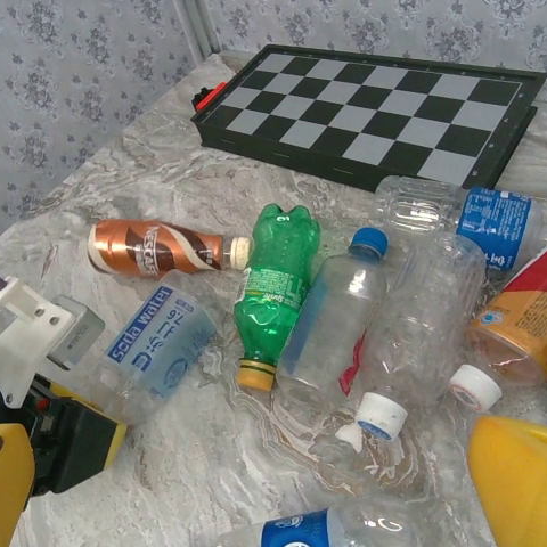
Of the two objects, the green bottle at pixel column 275, row 285 and the white cap at pixel column 382, row 416, the one that is longer in reality is the green bottle.
direction to move the blue-labelled bottle at pixel column 146, row 361 to reach the white cap at pixel column 382, row 416, left or right: right
Seen from the camera, the offset of the white cap at pixel column 382, row 416 from the green bottle at pixel column 275, row 285 is 7 centimetres to the right, 8 centimetres down and 7 centimetres back.
